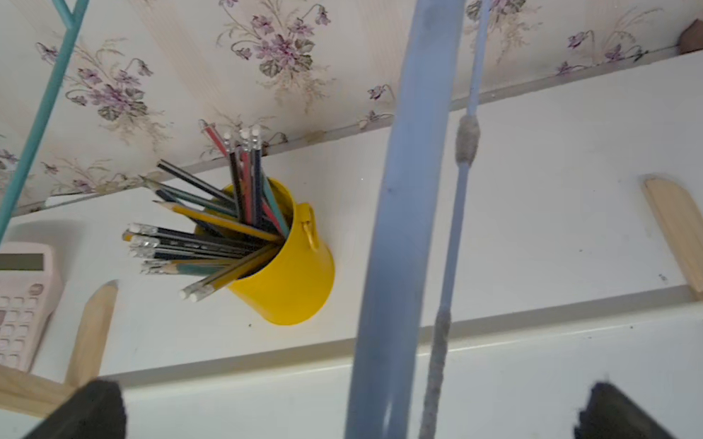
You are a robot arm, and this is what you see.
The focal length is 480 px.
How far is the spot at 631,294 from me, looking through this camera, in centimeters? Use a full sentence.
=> The z-distance from the camera to the spot at 631,294 is 42.1cm.
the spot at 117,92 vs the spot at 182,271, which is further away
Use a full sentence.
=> As for the spot at 117,92 and the spot at 182,271, the farther away is the spot at 117,92.
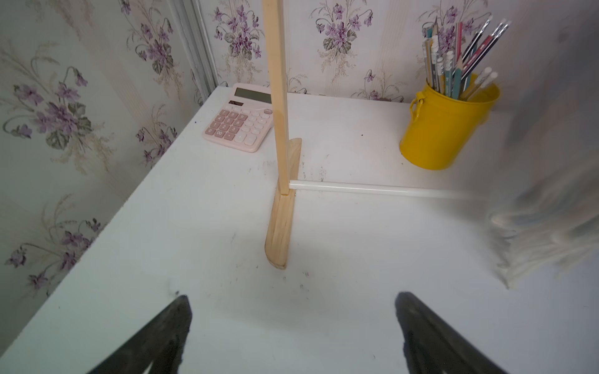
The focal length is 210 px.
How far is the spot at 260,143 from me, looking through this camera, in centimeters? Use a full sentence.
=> The z-distance from the camera to the spot at 260,143 is 38.9cm.
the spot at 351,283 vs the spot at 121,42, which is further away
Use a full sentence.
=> As for the spot at 351,283 and the spot at 121,42, the farther away is the spot at 121,42.
